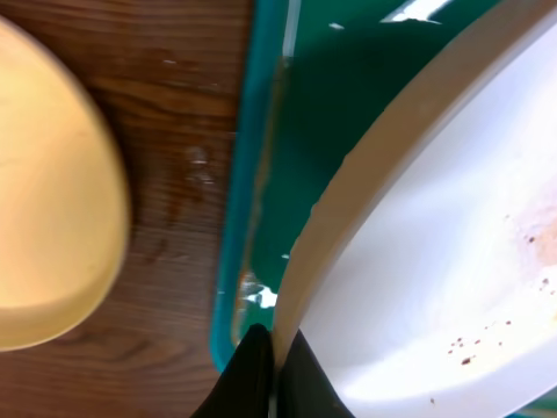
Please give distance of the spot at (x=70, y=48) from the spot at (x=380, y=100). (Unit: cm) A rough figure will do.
It comes to 15 cm.

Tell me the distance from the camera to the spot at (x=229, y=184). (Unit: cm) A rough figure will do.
I'd estimate 21 cm.

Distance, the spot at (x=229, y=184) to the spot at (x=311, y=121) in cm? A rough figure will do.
Roughly 6 cm in a straight line.

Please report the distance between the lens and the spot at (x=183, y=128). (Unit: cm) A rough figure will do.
20 cm from the camera.

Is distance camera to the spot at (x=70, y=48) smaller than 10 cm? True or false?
false

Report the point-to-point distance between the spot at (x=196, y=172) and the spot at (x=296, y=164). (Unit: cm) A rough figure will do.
Around 5 cm, point to point.

